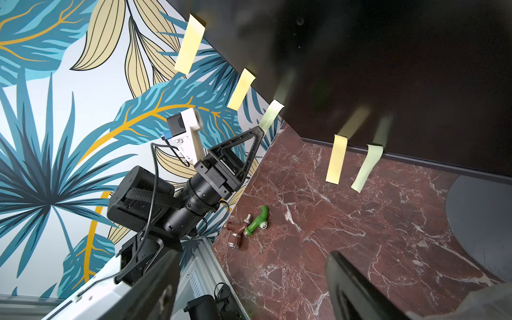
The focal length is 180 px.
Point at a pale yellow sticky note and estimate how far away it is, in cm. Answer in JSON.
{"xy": [194, 31], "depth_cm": 21.4}
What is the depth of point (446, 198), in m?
0.324
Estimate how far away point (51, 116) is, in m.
0.410
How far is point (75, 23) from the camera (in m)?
0.396
